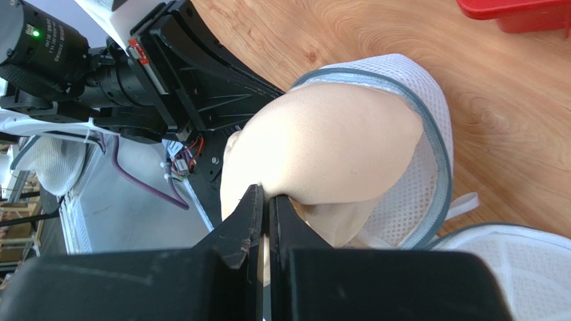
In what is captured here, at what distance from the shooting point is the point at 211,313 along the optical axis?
37 millimetres

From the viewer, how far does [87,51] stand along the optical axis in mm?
264

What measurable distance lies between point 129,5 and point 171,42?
3.7 cm

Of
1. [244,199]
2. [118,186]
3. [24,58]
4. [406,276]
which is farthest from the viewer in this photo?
[118,186]

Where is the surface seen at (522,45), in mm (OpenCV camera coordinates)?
(188, -91, 265)

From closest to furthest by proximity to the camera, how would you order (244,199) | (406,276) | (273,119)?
(406,276) → (244,199) → (273,119)

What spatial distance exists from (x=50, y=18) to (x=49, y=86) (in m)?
0.052

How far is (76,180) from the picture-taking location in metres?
0.795

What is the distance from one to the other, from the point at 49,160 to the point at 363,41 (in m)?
0.759

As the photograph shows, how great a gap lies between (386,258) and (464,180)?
281 millimetres

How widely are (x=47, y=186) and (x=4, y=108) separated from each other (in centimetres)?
56.6

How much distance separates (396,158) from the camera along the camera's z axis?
148mm

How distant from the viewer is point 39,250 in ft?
11.273

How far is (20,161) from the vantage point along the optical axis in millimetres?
722

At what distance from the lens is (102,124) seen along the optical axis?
15.02 inches

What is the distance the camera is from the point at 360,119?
0.146 metres

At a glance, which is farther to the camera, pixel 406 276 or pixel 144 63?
pixel 144 63

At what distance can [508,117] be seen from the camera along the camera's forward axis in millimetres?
266

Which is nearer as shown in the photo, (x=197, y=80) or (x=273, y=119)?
(x=273, y=119)

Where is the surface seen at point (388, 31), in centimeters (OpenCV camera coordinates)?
(10.6, -13.3, 33.8)

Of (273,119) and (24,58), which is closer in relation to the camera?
(273,119)

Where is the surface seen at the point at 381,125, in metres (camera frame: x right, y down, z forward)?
(0.043, -0.016, 0.148)

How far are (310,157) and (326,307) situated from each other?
0.337 feet
